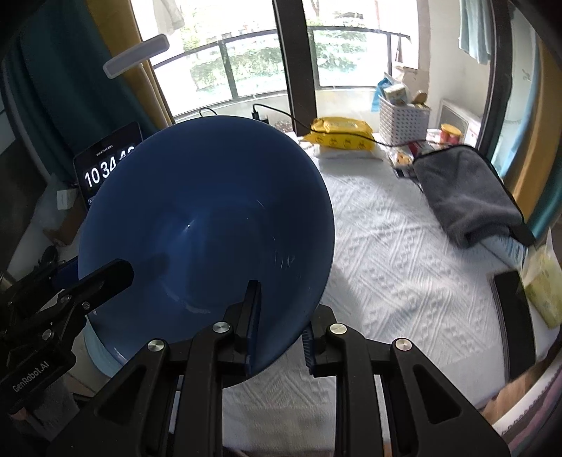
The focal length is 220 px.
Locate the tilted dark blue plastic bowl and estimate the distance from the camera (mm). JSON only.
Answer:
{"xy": [207, 231], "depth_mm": 170}

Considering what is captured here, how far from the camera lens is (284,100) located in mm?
1704

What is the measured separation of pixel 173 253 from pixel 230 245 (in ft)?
0.167

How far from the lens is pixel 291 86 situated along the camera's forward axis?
490 mm

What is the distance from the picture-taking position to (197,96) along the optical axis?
1682mm

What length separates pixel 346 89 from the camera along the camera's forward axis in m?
1.664

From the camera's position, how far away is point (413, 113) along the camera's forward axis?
339mm

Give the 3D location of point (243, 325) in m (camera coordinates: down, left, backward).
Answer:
(0.039, 0.015, -0.080)

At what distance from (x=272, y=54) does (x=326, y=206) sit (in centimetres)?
204.6

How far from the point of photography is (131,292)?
12.9 centimetres

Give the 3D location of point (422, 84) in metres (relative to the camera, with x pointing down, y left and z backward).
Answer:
(-1.389, -1.374, -1.401)

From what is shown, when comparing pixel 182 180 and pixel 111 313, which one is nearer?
pixel 111 313

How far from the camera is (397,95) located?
0.334m

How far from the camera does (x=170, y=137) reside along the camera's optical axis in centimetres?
13.5

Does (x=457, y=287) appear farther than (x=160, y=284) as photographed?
Yes

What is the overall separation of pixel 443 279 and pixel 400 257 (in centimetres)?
7.2

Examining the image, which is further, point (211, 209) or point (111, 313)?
point (211, 209)

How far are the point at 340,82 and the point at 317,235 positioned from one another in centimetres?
218.0
